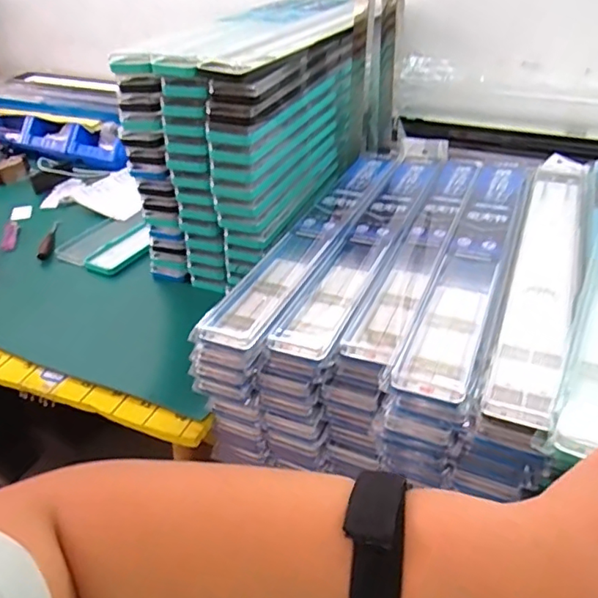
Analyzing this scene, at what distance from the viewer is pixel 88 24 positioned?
1.285 m

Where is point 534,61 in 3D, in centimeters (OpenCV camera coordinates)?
(35.7, -35.9, 81.5)

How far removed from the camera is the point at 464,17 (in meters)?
0.837

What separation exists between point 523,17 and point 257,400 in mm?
720

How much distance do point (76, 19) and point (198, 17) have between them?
0.295 m

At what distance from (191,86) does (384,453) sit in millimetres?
426

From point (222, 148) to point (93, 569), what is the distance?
45.8 centimetres

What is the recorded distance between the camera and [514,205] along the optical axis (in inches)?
23.62

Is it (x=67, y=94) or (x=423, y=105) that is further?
(x=67, y=94)

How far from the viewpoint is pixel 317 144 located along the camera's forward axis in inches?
29.75

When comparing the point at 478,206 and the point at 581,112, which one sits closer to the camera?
the point at 478,206

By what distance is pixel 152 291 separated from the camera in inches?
29.82

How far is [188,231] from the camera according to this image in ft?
2.242

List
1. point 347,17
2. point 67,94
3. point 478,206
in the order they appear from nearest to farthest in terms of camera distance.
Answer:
point 478,206 < point 347,17 < point 67,94

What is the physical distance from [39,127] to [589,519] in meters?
1.246

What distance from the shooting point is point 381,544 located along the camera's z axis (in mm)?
226

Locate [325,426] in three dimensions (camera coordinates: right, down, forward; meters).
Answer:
(0.024, 0.115, 0.485)

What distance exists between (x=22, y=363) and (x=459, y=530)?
0.532 meters

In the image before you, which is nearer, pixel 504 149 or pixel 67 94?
pixel 504 149

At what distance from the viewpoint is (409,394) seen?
15.77 inches

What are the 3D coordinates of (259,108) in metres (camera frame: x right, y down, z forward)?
(-0.041, -0.200, 0.563)

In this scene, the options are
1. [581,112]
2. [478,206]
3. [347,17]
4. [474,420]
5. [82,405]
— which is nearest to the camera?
[474,420]

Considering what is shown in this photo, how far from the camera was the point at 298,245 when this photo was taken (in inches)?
23.56
